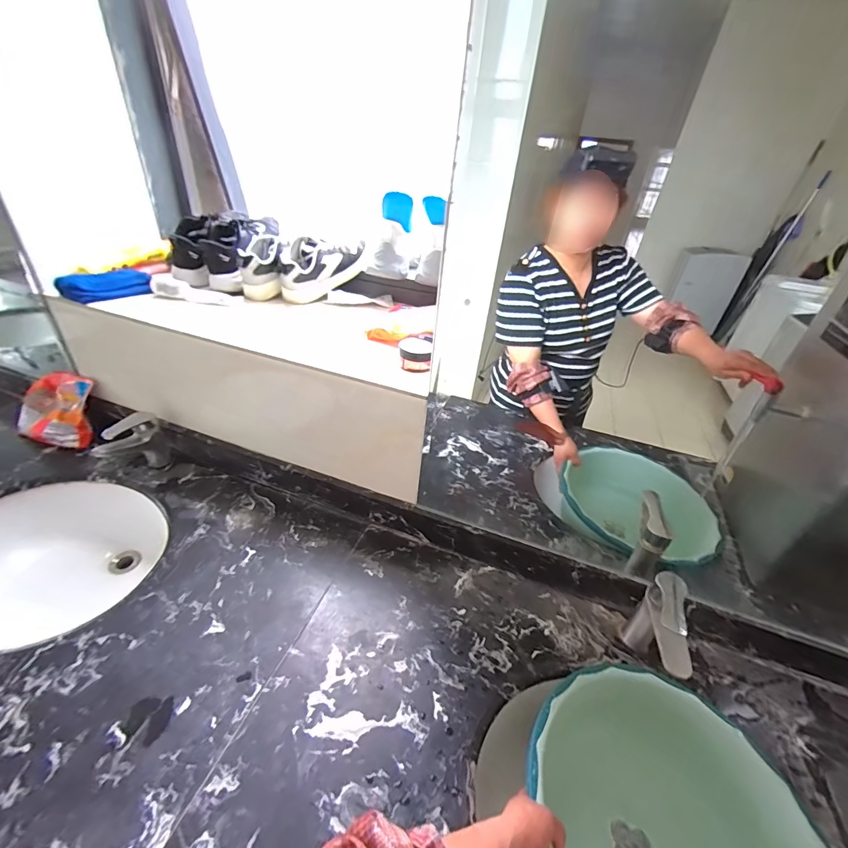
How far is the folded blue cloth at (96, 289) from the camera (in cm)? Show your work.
Edge pixels: (56, 290), (151, 281)
Physical size ≈ 21.1 cm
Apparent size = √((151 - 56)² + (290 - 281)²) = 95 px
Focal length ≈ 390 px
Distance = focal length × physical size / apparent size = 390 × 21.1 / 95 = 86.6 cm
